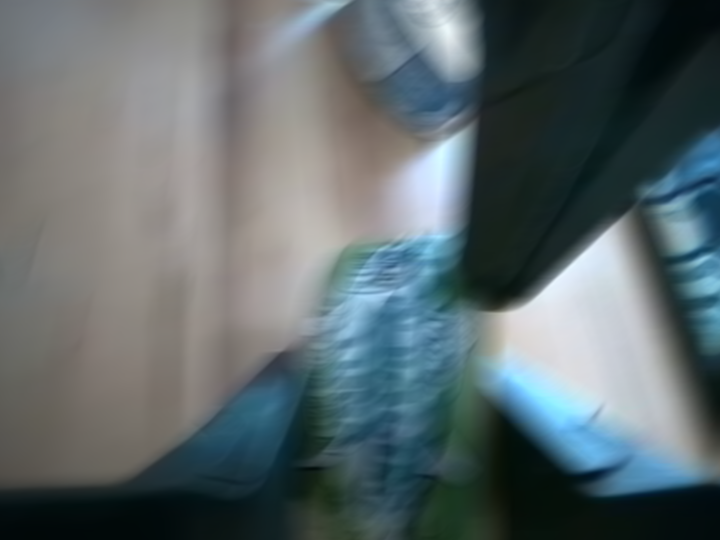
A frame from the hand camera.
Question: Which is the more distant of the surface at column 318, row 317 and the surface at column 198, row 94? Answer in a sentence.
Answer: Of the surface at column 318, row 317 and the surface at column 198, row 94, the more remote from the camera is the surface at column 198, row 94.

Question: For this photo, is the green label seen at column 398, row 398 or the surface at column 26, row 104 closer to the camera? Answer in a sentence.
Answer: The nearer to the camera, of the green label seen at column 398, row 398 and the surface at column 26, row 104, is the green label seen at column 398, row 398.

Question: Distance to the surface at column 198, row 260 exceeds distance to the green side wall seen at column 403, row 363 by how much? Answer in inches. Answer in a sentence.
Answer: The depth of the surface at column 198, row 260 exceeds that of the green side wall seen at column 403, row 363 by 2.2 inches.

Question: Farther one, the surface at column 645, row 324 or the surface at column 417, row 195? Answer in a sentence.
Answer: Checking the surface at column 645, row 324 against the surface at column 417, row 195, the farther from the camera turns out to be the surface at column 645, row 324.

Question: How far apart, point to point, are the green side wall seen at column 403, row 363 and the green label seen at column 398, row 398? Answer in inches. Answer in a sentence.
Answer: Taking depth into account, the green side wall seen at column 403, row 363 and the green label seen at column 398, row 398 are 0.2 inches apart.

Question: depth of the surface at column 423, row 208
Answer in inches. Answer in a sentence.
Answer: The distance between the lens and the surface at column 423, row 208 is 9.4 inches.

